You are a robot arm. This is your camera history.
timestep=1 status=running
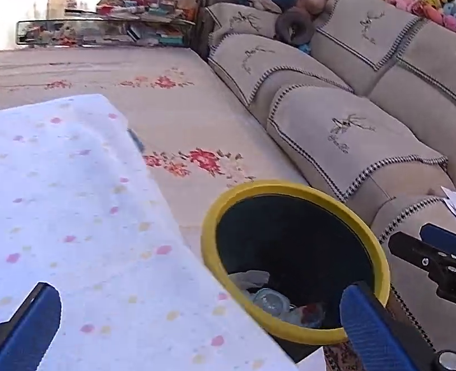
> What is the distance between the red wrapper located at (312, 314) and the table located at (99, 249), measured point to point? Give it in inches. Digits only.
13.5
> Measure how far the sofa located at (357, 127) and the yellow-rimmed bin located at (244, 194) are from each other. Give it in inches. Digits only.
35.7
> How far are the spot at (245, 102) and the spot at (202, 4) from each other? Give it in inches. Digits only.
45.0
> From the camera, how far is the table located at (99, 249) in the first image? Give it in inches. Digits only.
9.9
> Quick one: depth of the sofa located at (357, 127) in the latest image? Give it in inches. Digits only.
46.9
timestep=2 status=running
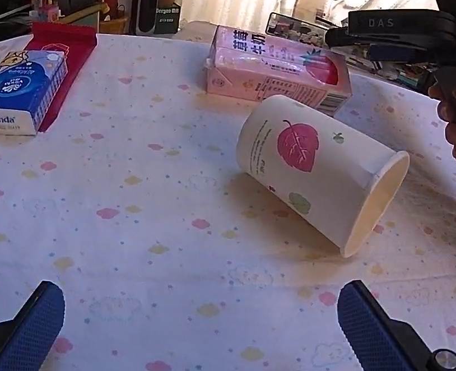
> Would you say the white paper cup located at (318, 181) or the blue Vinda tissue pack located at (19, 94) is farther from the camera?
blue Vinda tissue pack
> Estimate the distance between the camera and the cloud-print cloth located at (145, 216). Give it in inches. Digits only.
6.8
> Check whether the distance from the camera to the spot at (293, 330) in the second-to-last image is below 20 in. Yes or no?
yes
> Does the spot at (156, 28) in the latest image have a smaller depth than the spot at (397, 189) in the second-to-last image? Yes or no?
no
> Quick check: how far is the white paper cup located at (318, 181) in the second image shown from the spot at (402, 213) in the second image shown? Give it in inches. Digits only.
4.3
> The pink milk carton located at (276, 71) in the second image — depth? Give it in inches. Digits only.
10.2
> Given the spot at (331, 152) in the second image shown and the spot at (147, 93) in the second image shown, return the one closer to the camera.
spot at (331, 152) in the second image shown
